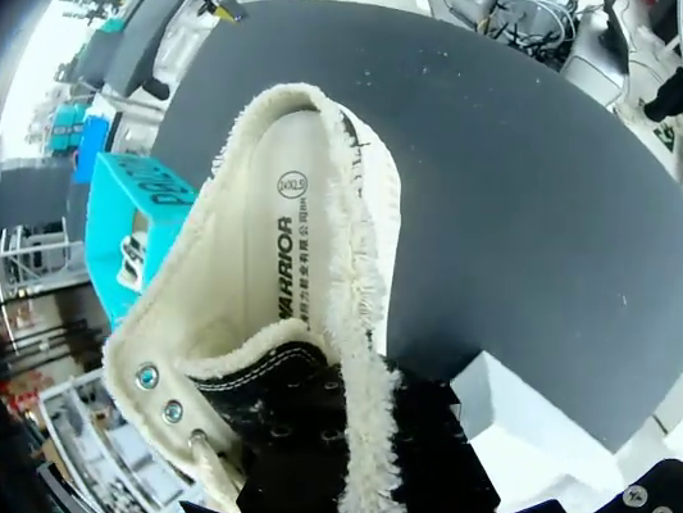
real distance the spot at (227,68) to the spot at (452,196) (centimetres)	47.7
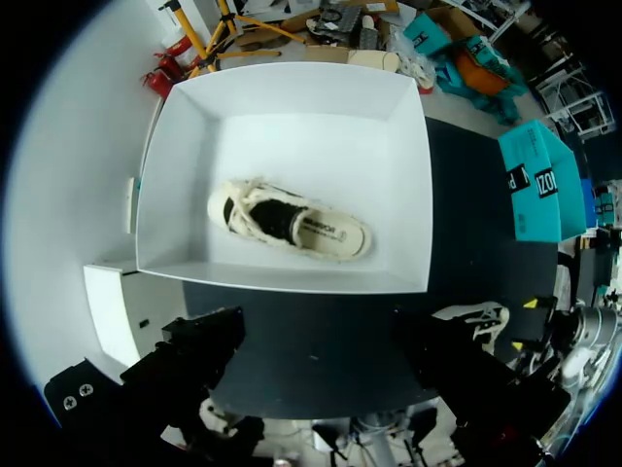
real distance the spot at (310,386) to the spot at (166,213) (centimetres)	42.3
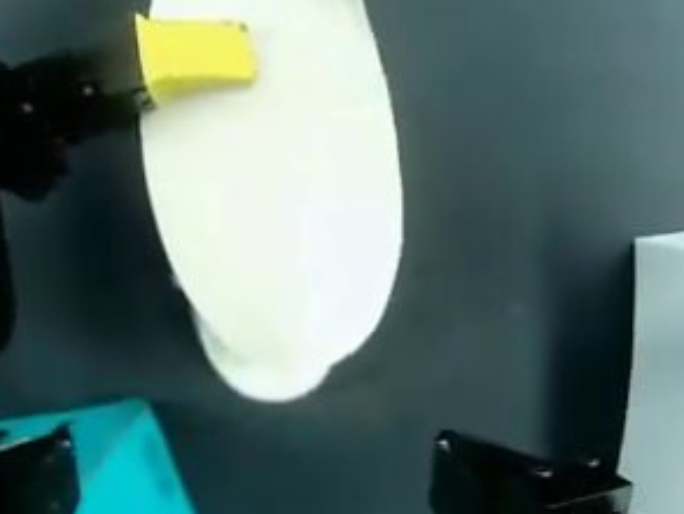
real distance the spot at (465,24) to the insole at (274,141) (centimetres)	24.3
